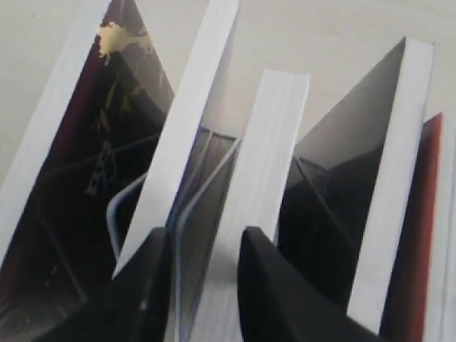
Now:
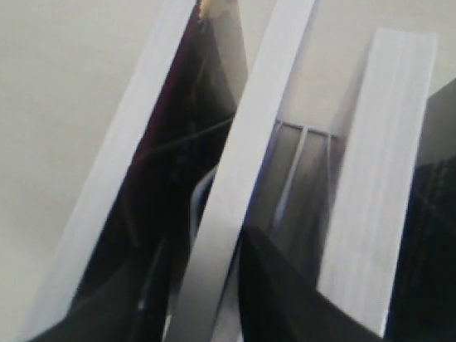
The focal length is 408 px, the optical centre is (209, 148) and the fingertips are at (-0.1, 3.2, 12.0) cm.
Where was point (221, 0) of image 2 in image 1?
[126, 35]
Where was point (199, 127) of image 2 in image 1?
[114, 145]
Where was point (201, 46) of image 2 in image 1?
[106, 76]
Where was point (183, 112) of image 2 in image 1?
[95, 132]
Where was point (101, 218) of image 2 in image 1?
[14, 223]
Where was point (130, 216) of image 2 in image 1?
[48, 225]
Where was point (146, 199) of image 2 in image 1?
[62, 210]
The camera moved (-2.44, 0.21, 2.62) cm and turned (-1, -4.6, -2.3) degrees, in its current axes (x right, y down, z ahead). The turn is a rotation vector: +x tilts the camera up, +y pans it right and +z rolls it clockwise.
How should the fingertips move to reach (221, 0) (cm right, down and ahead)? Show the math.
Same point in image 1: (126, 35)
Lens distortion: small
Corrected for the turn = (126, 35) rotated by (1, 4.6, 2.3) degrees = (164, 26)
Parallax in x = 164 − 221 = -57 px
Pixels from centre = 164 − 209 = -45 px
Depth = (focal length × move right − pixels from centre × move ahead) ÷ parallax = (408 × (-2.44) − (-45) × 2.62) ÷ (-57) = (-995.52 − (-117.9)) ÷ (-57) = -877.62 ÷ (-57) = 15.4 cm
Right of the camera = (x − centre x) × depth ÷ focal length = (221 − 209) × 15.4 ÷ 408 = 0.5 cm
Down from the camera = (y − centre y) × depth ÷ focal length = (0 − 148) × 15.4 ÷ 408 = -5.6 cm
Offset = (right, down, depth) − fingertips = (0.5, -5.6, 15.4) − (-0.1, 3.2, 12.0) = (0.6, -8.8, 3.4) cm
Is that point where the fingertips would close? no
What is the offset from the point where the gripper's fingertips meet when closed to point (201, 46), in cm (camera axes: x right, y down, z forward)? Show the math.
Same point in image 1: (106, 76)
Lens distortion: small
Corrected for the turn = (106, 76) rotated by (1, 4.6, 2.3) degrees = (143, 67)
Parallax in x = 143 − 201 = -58 px
Pixels from centre = 143 − 209 = -66 px
Depth = (focal length × move right − pixels from centre × move ahead) ÷ parallax = (408 × (-2.44) − (-66) × 2.62) ÷ (-58) = (-995.52 − (-172.92)) ÷ (-58) = -822.6 ÷ (-58) = 14.2 cm
Right of the camera = (x − centre x) × depth ÷ focal length = (201 − 209) × 14.2 ÷ 408 = -0.3 cm
Down from the camera = (y − centre y) × depth ÷ focal length = (46 − 148) × 14.2 ÷ 408 = -3.5 cm
Offset = (right, down, depth) − fingertips = (-0.3, -3.5, 14.2) − (-0.1, 3.2, 12.0) = (-0.2, -6.7, 2.2) cm
Is that point where the fingertips would close? no
